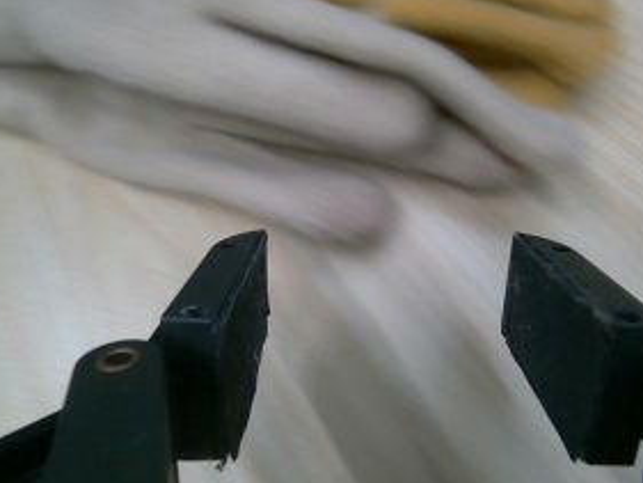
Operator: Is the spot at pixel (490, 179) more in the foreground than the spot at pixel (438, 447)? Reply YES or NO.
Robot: NO
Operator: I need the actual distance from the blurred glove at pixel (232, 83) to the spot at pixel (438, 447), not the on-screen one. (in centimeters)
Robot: 9.8 cm
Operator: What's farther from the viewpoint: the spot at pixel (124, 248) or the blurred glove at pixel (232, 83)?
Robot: the spot at pixel (124, 248)
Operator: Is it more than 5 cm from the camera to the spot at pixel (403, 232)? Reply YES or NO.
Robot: YES
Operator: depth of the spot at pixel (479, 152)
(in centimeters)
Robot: 13.0 cm
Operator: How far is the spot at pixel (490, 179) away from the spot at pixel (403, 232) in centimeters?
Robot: 2.8 cm
